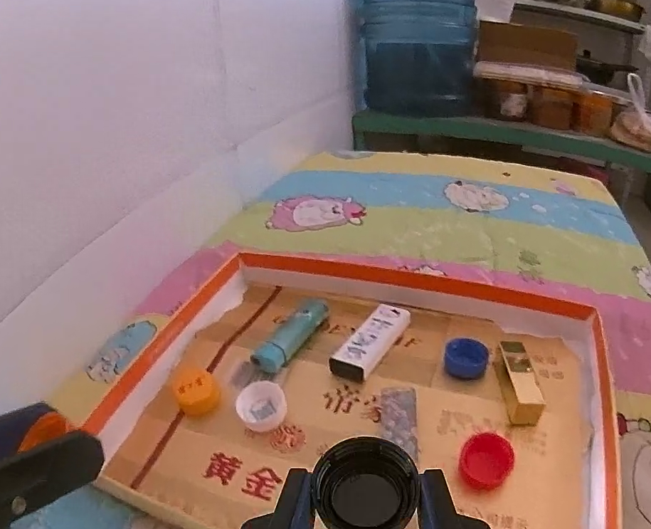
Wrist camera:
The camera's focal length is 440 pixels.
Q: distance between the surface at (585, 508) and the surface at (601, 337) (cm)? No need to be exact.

approx 12 centimeters

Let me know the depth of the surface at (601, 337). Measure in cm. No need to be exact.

It's 25 centimeters away.

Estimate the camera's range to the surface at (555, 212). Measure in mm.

Somewhere near 508 millimeters.

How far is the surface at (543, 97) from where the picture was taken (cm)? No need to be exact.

Roughly 89 centimeters.

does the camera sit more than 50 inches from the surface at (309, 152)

No.

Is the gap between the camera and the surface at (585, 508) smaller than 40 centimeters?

Yes.

